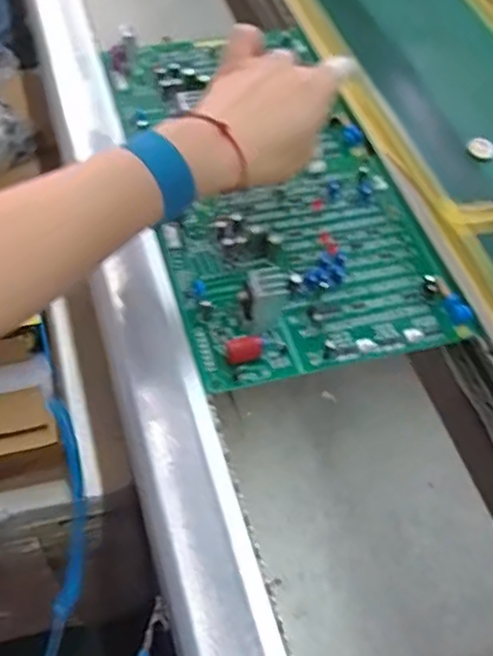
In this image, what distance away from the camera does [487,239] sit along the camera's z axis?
0.47 meters

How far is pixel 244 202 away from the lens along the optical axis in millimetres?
493

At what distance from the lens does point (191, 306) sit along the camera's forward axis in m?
0.43

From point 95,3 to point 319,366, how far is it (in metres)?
0.61

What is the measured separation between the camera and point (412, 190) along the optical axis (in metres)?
0.50

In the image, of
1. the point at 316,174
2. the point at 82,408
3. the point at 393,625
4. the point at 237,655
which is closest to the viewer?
the point at 237,655

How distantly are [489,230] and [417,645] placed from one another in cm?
28.6

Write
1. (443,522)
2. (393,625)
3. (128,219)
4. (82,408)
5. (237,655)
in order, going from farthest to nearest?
1. (82,408)
2. (443,522)
3. (393,625)
4. (128,219)
5. (237,655)

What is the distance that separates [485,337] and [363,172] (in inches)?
6.23

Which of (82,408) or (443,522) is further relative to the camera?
(82,408)

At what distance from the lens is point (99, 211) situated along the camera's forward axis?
1.093ft

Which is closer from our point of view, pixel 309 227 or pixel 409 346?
pixel 409 346

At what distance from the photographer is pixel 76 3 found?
1.980 ft

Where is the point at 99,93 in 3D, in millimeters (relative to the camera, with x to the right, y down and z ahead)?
(-123, -196, 551)

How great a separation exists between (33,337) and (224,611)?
403 millimetres

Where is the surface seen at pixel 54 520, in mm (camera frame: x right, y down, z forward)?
(-183, 183, 603)

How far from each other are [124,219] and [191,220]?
13.7 cm

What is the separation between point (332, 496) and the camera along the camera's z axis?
0.47 m

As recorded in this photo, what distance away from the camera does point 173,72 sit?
55.9cm

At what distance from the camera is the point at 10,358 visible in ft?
2.07

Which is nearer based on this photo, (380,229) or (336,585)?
(336,585)

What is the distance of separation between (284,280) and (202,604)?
0.22m

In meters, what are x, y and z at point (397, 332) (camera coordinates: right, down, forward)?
(0.098, 0.003, 0.431)
